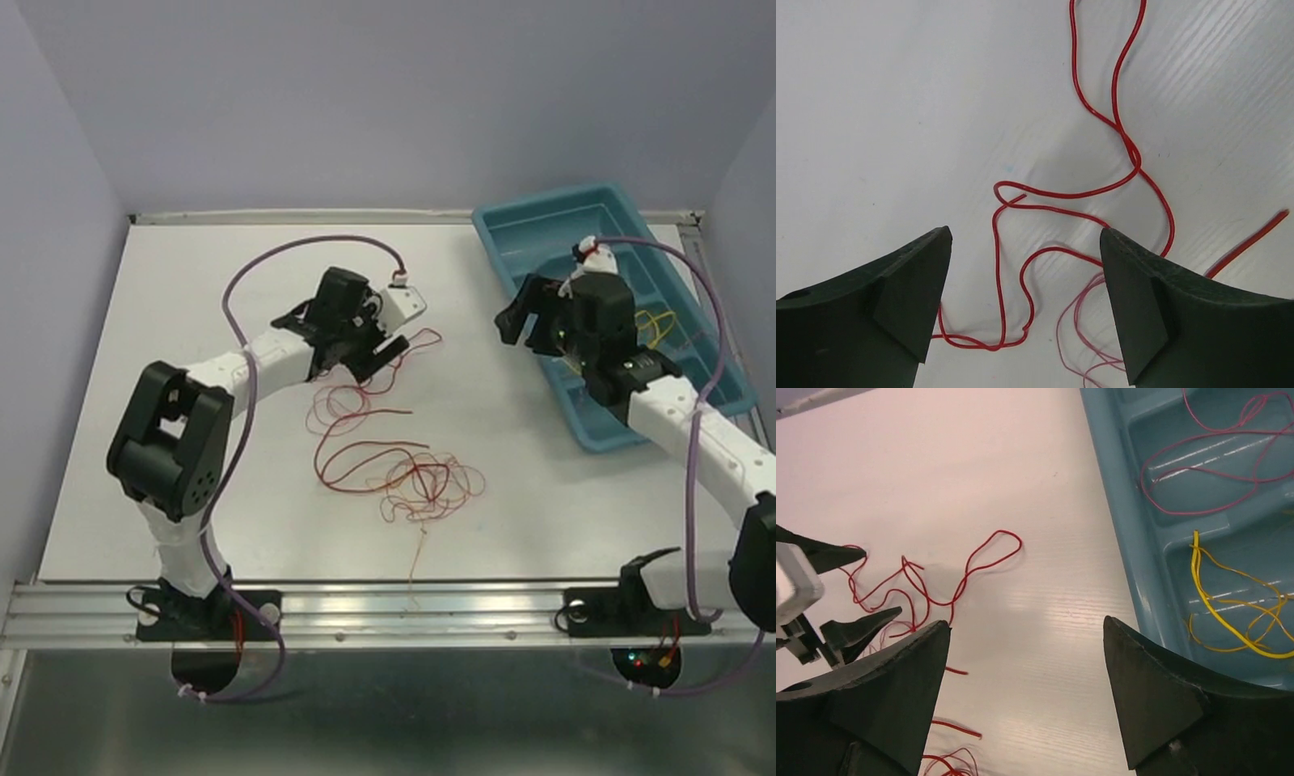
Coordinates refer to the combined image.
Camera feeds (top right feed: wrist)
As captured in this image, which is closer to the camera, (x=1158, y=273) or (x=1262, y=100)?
(x=1158, y=273)

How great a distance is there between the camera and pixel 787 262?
0.310 metres

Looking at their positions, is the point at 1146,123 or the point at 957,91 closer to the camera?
the point at 1146,123

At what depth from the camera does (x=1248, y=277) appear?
17.8 centimetres

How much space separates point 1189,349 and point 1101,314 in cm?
15.3

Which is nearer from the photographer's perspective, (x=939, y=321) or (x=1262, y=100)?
(x=1262, y=100)

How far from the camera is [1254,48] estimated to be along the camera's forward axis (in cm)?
16.2

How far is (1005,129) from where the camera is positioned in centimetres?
21.3

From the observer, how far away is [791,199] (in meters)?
0.295

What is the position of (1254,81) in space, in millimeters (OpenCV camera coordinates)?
(114, -61, 164)

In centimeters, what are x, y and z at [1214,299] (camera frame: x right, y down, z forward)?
(3.7, 2.1, 6.5)

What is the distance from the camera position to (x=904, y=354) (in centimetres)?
9.8

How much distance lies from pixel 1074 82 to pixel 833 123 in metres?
0.207

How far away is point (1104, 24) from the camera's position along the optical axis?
0.184 meters

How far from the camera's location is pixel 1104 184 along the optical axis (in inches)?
7.77

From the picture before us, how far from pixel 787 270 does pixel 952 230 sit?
20.5 centimetres

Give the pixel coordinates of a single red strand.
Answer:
(1114, 188)

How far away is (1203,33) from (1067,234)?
139 millimetres
